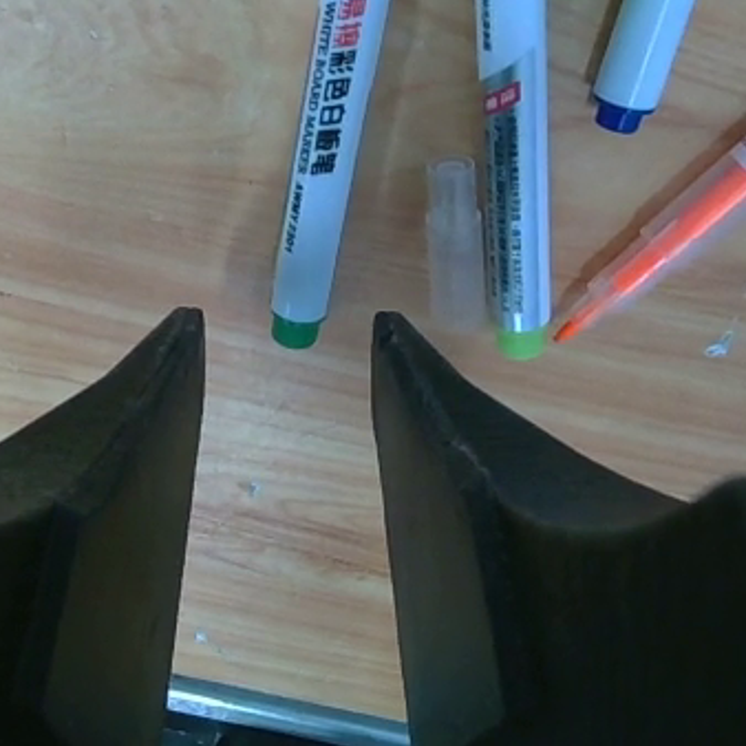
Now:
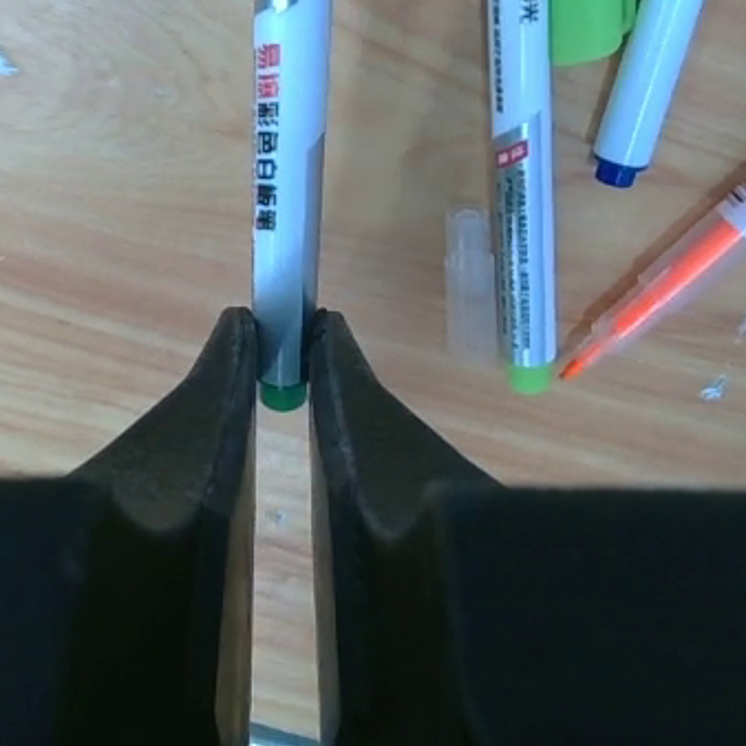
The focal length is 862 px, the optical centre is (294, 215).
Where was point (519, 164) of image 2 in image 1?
[511, 109]
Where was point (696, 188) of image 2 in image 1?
[708, 130]
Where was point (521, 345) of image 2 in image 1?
[513, 308]
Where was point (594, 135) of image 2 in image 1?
[595, 74]
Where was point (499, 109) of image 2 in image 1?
[487, 46]
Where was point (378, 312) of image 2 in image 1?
[352, 274]
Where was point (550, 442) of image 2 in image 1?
[542, 405]
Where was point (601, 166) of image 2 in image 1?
[602, 109]
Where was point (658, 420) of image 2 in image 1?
[659, 380]
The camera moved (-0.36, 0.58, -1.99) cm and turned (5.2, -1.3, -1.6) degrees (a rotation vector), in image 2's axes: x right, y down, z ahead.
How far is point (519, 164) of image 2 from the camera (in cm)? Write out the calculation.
In image 1: (511, 109)
Lens distortion: small
Corrected for the turn = (511, 109) rotated by (-5.2, 1.3, 1.6) degrees = (532, 194)
Parallax in y = 194 - 164 = 30 px
Pixels from centre = 194 - 215 = -21 px
Depth = (focal length * move down - pixels from centre * move ahead) / parallax = (862 * 0.58 - (-21) * (-1.99)) / 30 = (499.96 - 41.79) / 30 = 458.17 / 30 = 15.3 cm
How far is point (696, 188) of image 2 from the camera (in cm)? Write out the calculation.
In image 1: (708, 130)
Lens distortion: small
Corrected for the turn = (708, 130) rotated by (-5.2, 1.3, 1.6) degrees = (732, 220)
Parallax in x = 732 - 696 = 36 px
Pixels from centre = 732 - 294 = 438 px
Depth = (focal length * move right - pixels from centre * move ahead) / parallax = (862 * (-0.36) - 438 * (-1.99)) / 36 = (-310.32 - (-871.62)) / 36 = 561.3 / 36 = 15.6 cm
